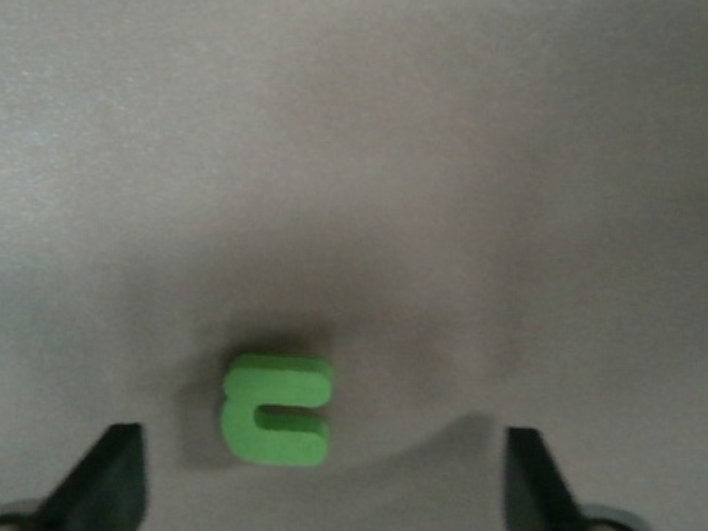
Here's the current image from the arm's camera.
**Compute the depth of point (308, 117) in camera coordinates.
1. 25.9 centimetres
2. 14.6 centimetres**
2.

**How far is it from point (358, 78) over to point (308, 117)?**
1.4 centimetres

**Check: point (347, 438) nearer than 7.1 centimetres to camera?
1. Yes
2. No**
2.

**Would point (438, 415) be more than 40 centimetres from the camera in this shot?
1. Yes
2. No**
2.

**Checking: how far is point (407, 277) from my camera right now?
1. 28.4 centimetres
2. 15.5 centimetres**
2.

